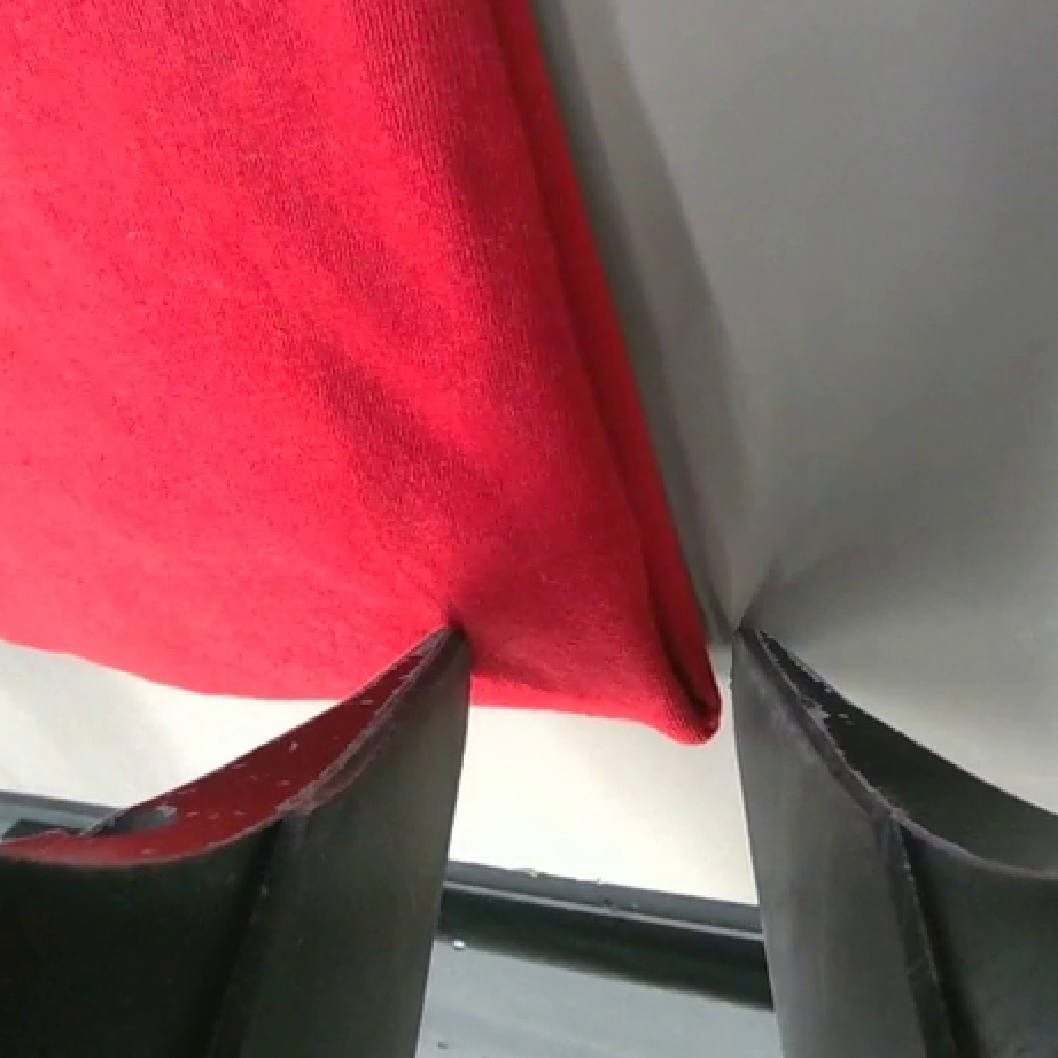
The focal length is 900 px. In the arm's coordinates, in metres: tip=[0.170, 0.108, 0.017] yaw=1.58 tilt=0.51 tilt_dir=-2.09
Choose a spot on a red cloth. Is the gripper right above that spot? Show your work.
Red cloth: at (232, 299)
Where the gripper would land: (599, 636)
Error right in the picture: about -0.046 m
Error up in the picture: about 0.056 m
Picture right, in the arm's axes = (cos(yaw), sin(yaw)) = (cos(1.58), sin(1.58)) = (-0.009, 1.000)
Picture up, in the arm's axes = (-sin(yaw), cos(yaw)) = (-1.000, -0.009)
Move = error right * picture right + error up * picture up = -0.046 * (-0.009, 1.000) + 0.056 * (-1.000, -0.009) = (-0.056, -0.047) m
Goal = tip + move = (0.170, 0.108) + (-0.056, -0.047) = (0.114, 0.061) m
Length of the move = sqrt((-0.056)^2 + (-0.047)^2) = 0.073 m
Lined up (within 0.02 m)? 0.073 >= 0.02, so no
